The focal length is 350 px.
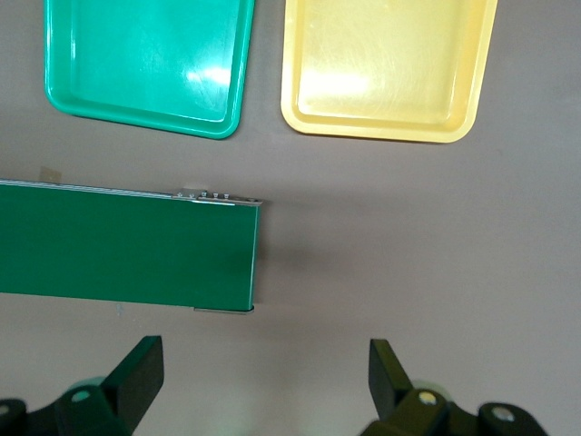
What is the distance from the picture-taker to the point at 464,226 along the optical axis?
540 millimetres

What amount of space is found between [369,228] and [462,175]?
0.515ft

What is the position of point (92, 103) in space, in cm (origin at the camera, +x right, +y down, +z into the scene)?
(-27.3, -15.8, 47.3)

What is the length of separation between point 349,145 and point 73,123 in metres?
0.388

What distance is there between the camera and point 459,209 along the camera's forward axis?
0.533 meters

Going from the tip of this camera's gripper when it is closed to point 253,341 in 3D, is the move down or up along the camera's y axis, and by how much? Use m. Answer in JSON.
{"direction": "down", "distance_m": 0.141}

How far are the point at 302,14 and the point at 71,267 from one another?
0.452m

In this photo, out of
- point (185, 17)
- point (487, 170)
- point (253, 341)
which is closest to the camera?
point (185, 17)

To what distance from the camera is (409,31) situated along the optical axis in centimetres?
46.8

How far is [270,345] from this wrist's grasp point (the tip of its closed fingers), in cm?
44.4

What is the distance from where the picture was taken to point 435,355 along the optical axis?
1.956 ft

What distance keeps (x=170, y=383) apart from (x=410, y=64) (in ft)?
2.059

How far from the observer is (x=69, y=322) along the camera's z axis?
0.561 m

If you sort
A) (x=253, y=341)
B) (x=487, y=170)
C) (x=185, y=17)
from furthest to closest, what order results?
(x=253, y=341) > (x=487, y=170) > (x=185, y=17)

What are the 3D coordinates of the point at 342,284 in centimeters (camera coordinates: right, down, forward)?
(7.9, 10.4, 55.8)

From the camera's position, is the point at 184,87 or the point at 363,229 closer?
the point at 184,87

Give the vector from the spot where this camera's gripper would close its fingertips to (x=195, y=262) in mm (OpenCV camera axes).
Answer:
(-119, -3, 305)

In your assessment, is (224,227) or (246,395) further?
(246,395)

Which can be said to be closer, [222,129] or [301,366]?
[222,129]

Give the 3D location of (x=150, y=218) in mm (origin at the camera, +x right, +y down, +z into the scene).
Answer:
(-183, -1, 451)

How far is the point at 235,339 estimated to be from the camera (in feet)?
1.892

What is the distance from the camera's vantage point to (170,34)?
46.1cm

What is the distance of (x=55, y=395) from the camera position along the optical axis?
0.594 meters

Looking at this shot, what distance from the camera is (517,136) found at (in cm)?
50.8

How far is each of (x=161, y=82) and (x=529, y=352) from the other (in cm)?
73.2

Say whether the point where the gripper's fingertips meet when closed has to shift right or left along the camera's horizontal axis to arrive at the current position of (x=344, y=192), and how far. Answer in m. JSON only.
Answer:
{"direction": "right", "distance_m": 0.087}

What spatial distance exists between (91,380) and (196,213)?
1.243 feet
